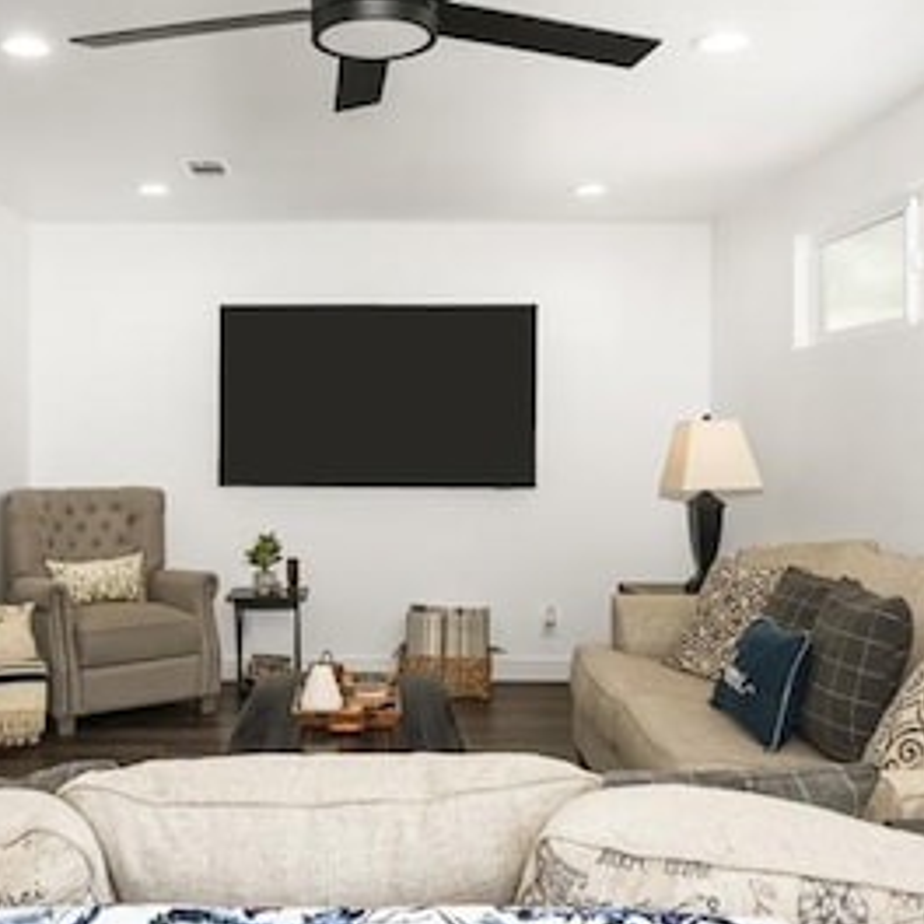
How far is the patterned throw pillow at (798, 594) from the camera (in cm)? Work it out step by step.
Endpoints: (808, 570), (783, 626)
True size ≈ 20.1 cm
Size in the image = √((808 − 783)² + (626 − 570)²) = 61 px
Focal length ≈ 1150 px
Distance from the camera = focal length × true size ÷ size in the image = 1150 × 20.1 ÷ 61 = 378.9 cm
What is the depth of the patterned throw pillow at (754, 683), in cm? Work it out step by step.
Endpoints: (803, 631), (751, 738)
True size ≈ 34.5 cm
Size in the image = √((803 − 751)² + (738 − 631)²) = 119 px
Distance from the camera = focal length × true size ÷ size in the image = 1150 × 34.5 ÷ 119 = 333.4 cm
